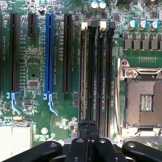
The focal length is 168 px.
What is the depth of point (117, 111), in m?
0.20
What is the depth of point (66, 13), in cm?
19.7
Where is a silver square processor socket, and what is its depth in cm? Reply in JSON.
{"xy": [148, 100], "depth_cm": 19.9}
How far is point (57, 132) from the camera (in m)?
0.20
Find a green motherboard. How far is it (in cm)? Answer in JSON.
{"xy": [36, 40], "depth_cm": 19.7}
